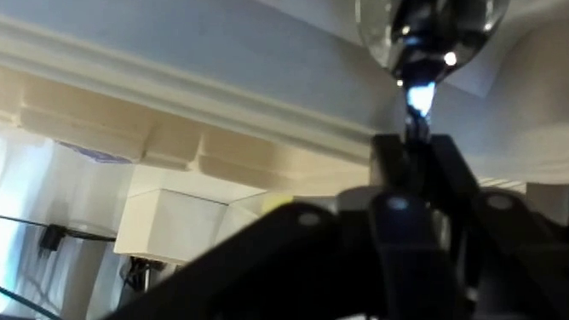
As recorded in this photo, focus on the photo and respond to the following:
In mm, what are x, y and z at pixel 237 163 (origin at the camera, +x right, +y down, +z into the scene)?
(-23, 2, 308)

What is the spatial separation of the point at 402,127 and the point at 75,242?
4.778ft

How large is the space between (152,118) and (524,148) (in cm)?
17.5

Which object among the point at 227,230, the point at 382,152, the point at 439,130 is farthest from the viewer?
the point at 227,230

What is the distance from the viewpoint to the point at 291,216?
12.0 centimetres

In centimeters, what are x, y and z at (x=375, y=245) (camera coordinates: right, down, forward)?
(1.6, 1.5, 11.4)

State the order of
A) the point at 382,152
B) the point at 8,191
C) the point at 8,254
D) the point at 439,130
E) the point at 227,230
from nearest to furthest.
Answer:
the point at 382,152 < the point at 439,130 < the point at 227,230 < the point at 8,191 < the point at 8,254

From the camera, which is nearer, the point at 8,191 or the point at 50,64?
the point at 50,64

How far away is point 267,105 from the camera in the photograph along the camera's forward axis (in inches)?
6.73

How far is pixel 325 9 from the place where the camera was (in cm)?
16.4

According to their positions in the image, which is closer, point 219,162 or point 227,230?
point 219,162

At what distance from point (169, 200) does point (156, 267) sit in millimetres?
957

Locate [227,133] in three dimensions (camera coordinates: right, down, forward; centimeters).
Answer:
(-2.8, -1.3, 30.4)

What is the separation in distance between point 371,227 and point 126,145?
19.4 cm

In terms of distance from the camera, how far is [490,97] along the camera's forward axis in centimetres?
18.2

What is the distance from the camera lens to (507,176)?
180 mm

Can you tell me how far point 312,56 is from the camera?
17.2 cm

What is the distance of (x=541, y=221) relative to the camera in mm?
122

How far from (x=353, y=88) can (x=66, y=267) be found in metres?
1.456

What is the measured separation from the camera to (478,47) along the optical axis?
145mm

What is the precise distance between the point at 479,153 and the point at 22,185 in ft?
2.345

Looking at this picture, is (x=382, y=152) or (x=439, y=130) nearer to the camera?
(x=382, y=152)

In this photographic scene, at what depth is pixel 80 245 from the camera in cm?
152.8
